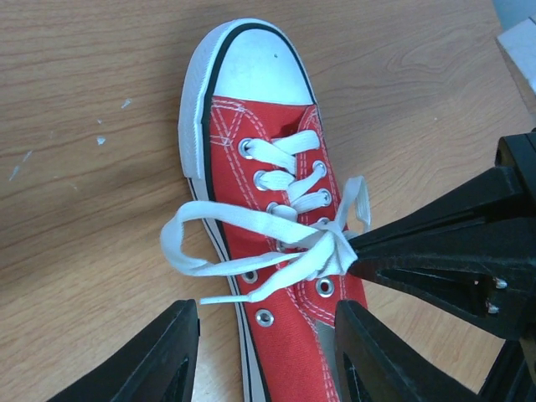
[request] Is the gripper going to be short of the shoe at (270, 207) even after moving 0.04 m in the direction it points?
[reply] Yes.
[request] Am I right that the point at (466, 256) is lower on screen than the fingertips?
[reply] No.
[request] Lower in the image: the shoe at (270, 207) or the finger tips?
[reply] The finger tips.
